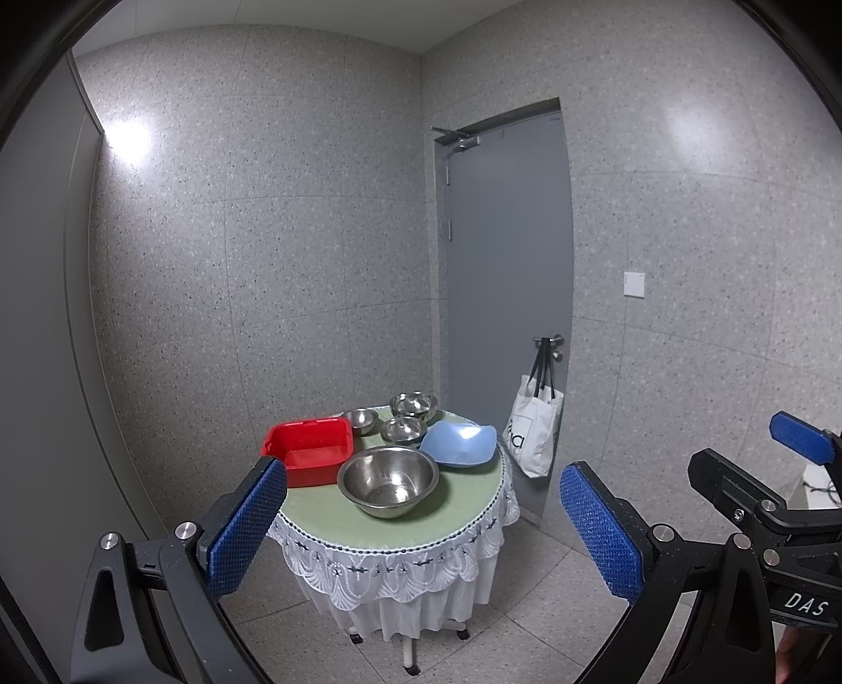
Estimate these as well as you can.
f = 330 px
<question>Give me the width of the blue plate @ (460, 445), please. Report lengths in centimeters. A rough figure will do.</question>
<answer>21 centimeters</answer>
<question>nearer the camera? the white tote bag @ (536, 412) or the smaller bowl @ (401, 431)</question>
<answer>The smaller bowl</answer>
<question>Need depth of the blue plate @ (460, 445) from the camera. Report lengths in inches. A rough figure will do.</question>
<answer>36 inches</answer>
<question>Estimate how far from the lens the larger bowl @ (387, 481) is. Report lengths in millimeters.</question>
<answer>809 millimeters</answer>
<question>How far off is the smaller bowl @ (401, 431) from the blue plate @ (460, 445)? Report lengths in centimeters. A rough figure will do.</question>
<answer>18 centimeters</answer>
